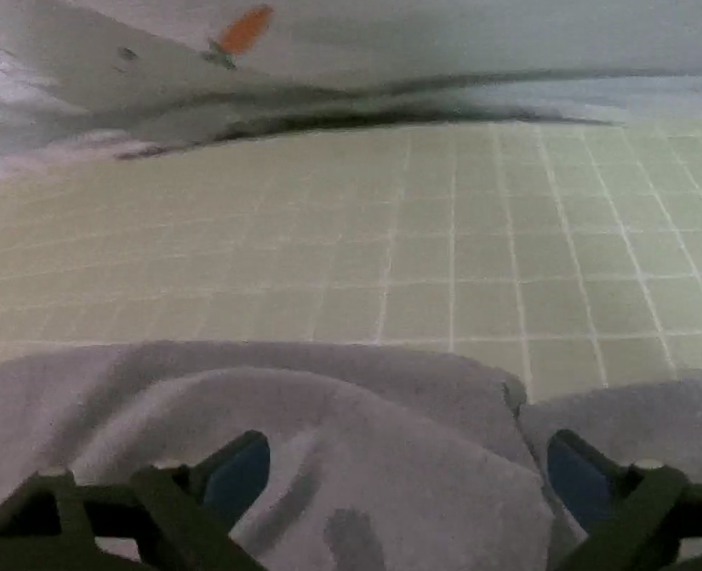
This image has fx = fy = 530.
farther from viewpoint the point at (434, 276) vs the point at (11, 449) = the point at (434, 276)
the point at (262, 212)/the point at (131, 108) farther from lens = the point at (131, 108)
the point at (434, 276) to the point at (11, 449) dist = 25.4 cm
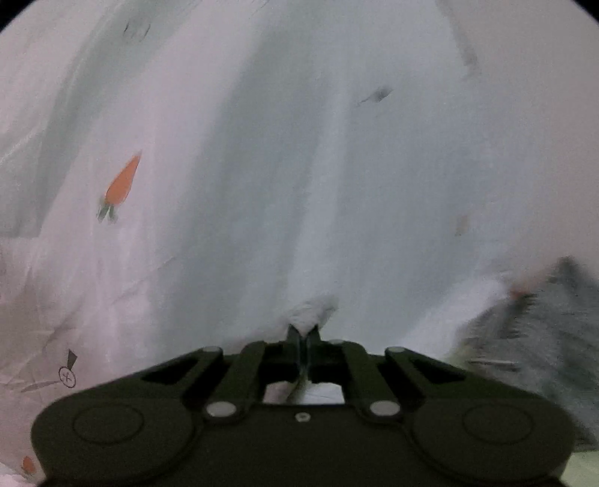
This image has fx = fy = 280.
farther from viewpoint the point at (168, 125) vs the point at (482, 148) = the point at (482, 148)
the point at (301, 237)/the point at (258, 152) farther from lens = the point at (301, 237)
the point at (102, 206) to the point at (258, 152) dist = 15.6 cm
